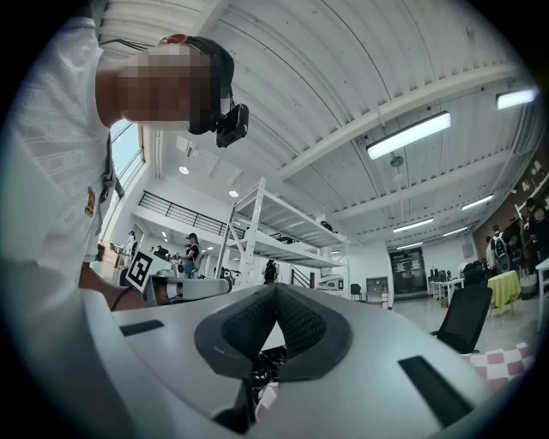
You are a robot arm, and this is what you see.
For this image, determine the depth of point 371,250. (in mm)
Point 371,250 sits about 4689 mm away.
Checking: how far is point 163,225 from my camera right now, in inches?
Roughly 195.8 in from the viewpoint.
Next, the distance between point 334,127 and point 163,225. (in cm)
Roughly 720.8 cm.
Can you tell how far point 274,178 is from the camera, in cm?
223.1 cm or so.
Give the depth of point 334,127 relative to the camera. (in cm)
Depth: 142.5 cm.
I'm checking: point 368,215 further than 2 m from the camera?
yes
